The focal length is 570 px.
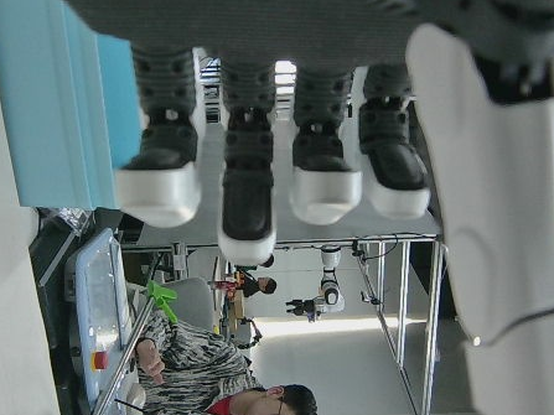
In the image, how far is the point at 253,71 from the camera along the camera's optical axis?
0.552 feet

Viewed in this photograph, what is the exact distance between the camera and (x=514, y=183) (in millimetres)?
87

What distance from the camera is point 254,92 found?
17.6 centimetres

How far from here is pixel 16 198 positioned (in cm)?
69.2

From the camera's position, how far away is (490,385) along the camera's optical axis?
0.340 feet

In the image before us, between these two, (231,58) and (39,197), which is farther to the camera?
(39,197)

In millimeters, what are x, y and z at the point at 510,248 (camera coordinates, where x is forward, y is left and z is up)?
(91, -36, -6)

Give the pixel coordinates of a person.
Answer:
(211, 385)

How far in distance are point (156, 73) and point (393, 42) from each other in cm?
8.4

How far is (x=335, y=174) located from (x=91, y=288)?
813 mm

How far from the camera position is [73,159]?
2.246 ft

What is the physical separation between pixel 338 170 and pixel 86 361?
796 millimetres

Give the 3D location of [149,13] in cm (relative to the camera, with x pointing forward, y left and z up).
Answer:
(9.1, 2.1, 3.1)

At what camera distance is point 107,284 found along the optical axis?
1.030 meters

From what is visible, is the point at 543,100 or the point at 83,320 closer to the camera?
the point at 543,100

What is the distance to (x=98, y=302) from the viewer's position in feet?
3.171

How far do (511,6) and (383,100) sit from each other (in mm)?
111

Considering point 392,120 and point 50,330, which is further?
point 50,330
